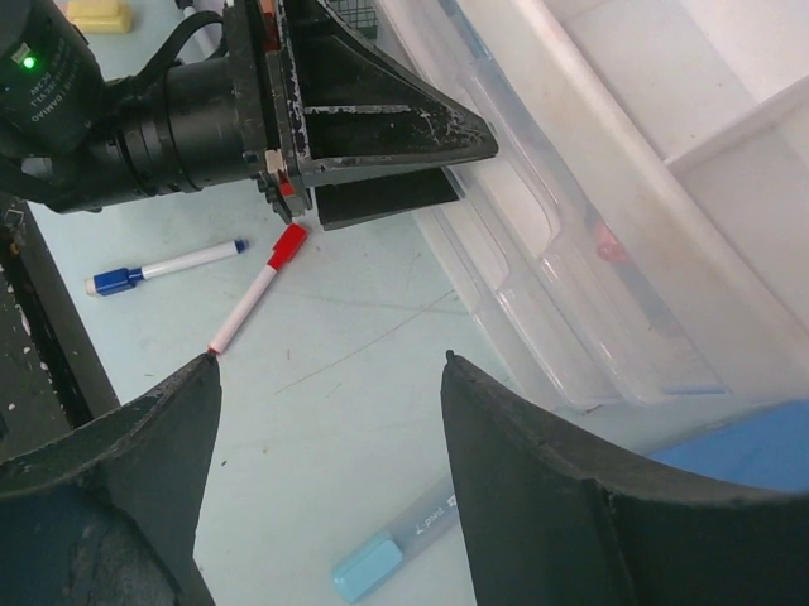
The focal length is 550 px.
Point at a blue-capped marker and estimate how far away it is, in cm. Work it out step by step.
Position in the image: (109, 283)
Opposite edges: (86, 289), (247, 245)
Apparent span = √((247 − 86)² + (289 − 245)²) = 167 px
Physical span ≈ 11.4 cm
Distance from the camera = focal length × physical span ÷ apparent span = 550 × 11.4 ÷ 167 = 37.5 cm
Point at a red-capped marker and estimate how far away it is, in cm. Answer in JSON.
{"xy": [292, 239], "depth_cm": 37.0}
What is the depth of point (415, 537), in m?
0.334
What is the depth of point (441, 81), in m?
0.243
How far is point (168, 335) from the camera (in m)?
0.371
